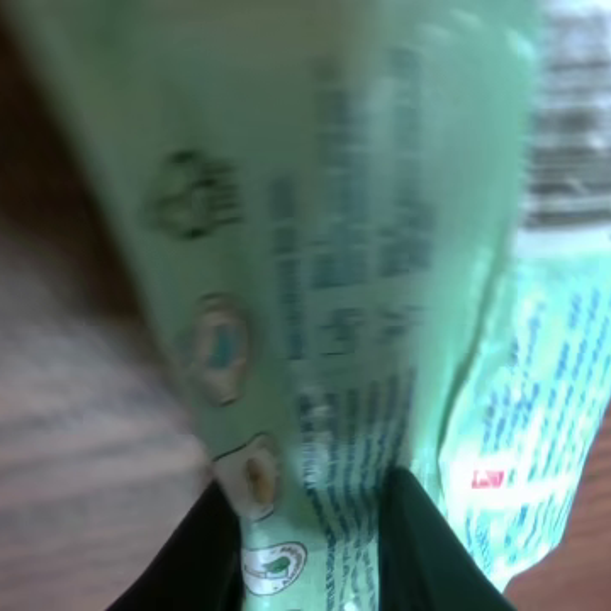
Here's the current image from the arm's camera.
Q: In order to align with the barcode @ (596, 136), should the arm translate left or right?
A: Right
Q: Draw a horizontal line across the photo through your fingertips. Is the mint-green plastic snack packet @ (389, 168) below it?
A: No
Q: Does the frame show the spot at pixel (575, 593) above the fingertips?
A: No
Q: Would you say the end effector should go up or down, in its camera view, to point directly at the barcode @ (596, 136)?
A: Up
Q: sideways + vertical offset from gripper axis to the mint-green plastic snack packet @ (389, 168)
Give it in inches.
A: Right 0.5 in; up 2.2 in
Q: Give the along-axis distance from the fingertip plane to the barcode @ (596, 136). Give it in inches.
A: 0.5 in
